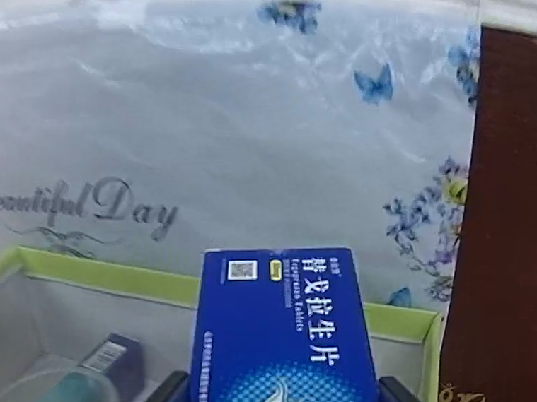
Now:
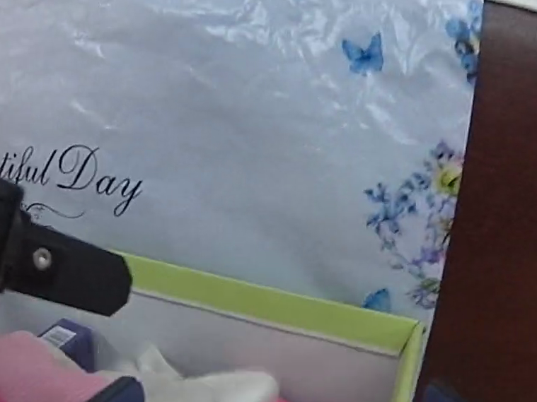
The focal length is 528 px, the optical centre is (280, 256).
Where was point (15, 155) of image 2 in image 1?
[49, 190]
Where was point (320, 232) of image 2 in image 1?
[345, 243]
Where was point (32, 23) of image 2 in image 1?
[50, 65]
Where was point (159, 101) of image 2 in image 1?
[187, 135]
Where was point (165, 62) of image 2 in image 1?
[188, 99]
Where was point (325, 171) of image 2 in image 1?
[346, 190]
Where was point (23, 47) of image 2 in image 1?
[44, 88]
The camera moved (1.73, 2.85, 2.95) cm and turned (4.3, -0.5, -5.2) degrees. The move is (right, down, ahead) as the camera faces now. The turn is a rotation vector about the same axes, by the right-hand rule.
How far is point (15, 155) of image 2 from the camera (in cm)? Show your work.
Match in image 1: (49, 190)
Lens distortion: too large to triangulate
Estimated depth ≈ 27.6 cm
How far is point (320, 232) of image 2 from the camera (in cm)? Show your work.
Match in image 1: (345, 243)
Lens distortion: small
With the camera's turn undone = (345, 243) rotated by (-4.3, 0.5, 5.2) degrees = (349, 289)
Disparity in y = 289 − 232 = 57 px
Pixels from centre = 289 − 256 = 33 px
Depth = (focal length × move down − pixels from centre × move ahead) / disparity = (528 × 2.85 − 33 × 2.95) / 57 = (1504.8 − 97.35) / 57 = 1407.45 / 57 = 24.7 cm
